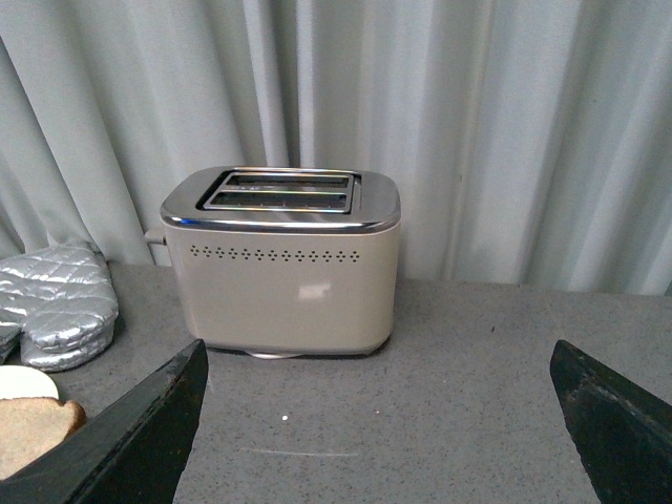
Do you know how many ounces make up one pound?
16 ounces
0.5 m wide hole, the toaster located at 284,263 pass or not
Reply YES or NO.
YES
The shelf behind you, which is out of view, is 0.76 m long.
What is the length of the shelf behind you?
0.76 m
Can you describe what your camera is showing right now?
A beige toaster with a shiny metal top stands on a speckled grey surface in front of pale curtains, with a slice of bread and a quilted silver item on the left and dark gripper fingers at the lower edges.
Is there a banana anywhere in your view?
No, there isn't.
